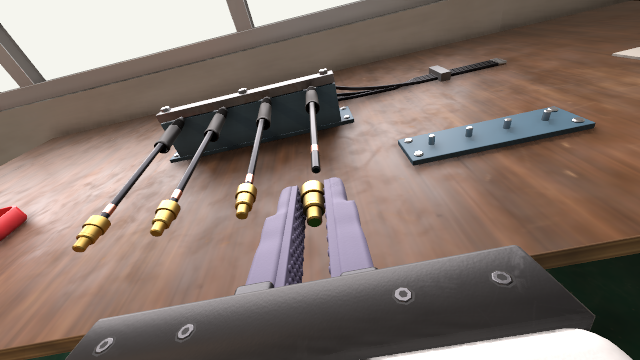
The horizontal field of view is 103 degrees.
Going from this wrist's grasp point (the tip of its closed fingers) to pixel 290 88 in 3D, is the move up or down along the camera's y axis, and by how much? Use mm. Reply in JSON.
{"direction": "up", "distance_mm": 129}

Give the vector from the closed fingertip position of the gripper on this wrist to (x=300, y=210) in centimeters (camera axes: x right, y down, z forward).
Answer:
(-0.7, 0.7, -1.3)

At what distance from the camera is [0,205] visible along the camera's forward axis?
0.39 m

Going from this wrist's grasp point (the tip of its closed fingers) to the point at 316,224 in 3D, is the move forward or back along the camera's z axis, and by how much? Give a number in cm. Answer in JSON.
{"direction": "back", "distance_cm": 2.2}

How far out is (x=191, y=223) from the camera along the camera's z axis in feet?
0.82

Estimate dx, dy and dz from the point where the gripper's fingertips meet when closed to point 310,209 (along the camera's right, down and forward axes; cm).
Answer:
(-0.2, 0.5, -2.0)

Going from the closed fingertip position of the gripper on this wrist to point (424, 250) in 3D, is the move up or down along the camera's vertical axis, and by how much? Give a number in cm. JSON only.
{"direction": "down", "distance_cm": 3.8}

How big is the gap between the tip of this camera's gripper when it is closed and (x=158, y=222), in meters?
0.12

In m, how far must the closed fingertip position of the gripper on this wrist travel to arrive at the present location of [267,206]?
0.11

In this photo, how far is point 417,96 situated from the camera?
1.292 feet

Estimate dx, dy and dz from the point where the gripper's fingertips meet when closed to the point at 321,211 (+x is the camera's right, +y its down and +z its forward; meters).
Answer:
(0.004, 0.007, -0.018)

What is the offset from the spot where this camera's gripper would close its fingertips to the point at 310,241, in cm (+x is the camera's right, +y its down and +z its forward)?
(-0.4, 3.8, 4.7)

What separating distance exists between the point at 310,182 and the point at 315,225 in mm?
27

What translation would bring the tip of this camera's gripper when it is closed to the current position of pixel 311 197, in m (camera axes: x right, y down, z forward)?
(-0.001, -0.001, -0.015)

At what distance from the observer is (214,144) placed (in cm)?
37.0

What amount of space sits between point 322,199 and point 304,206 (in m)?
0.01

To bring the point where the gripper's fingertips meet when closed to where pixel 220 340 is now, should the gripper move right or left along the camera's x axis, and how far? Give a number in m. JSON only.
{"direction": "left", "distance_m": 0.018}

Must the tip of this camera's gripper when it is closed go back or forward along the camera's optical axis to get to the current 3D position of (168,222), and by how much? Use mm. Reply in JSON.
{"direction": "forward", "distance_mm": 33}

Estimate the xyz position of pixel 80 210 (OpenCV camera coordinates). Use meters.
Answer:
(-0.303, 0.039, 0.322)
